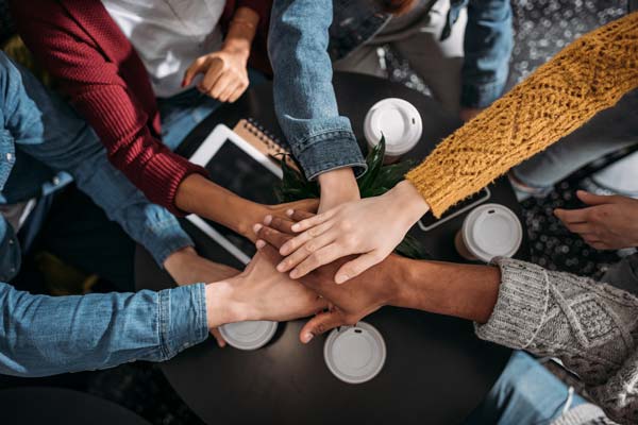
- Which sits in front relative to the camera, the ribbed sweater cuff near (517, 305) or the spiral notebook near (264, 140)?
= ribbed sweater cuff
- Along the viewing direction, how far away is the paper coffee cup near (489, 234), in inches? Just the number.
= 41.5
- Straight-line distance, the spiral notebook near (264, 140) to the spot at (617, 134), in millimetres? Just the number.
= 651
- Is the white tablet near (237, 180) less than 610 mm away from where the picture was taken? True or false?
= False
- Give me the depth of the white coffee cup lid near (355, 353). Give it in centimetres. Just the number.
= 104.3
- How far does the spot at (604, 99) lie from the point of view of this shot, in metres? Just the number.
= 0.991
